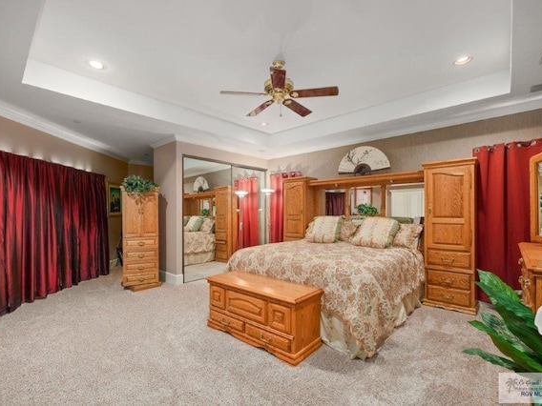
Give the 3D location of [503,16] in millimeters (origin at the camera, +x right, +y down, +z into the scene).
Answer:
(1905, -1532, 2313)

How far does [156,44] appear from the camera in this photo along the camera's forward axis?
2.62m

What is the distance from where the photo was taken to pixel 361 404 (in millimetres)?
1815

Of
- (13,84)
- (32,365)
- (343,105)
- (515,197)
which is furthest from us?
(343,105)

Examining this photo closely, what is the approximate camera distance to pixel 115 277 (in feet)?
16.7

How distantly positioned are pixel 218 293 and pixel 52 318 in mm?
2017

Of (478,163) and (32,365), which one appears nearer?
(32,365)

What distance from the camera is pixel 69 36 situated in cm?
245

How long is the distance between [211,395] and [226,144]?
4223 mm

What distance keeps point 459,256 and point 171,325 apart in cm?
352

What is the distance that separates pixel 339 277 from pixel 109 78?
3.44 metres

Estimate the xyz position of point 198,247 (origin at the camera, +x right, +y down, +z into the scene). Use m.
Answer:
(-1.36, 0.82, 5.06)

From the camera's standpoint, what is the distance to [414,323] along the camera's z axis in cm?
308

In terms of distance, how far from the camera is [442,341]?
2653mm

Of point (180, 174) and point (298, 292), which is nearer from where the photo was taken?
point (298, 292)

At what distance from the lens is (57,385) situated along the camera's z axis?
1961 millimetres

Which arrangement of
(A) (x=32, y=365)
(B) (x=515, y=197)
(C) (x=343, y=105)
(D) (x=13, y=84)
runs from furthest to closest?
(C) (x=343, y=105) → (B) (x=515, y=197) → (D) (x=13, y=84) → (A) (x=32, y=365)

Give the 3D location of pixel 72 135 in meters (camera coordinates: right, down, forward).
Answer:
(-3.37, -1.14, 4.60)

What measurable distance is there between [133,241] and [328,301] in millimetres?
3285

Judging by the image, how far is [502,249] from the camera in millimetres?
3510

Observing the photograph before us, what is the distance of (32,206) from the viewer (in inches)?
149

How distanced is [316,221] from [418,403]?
296 cm
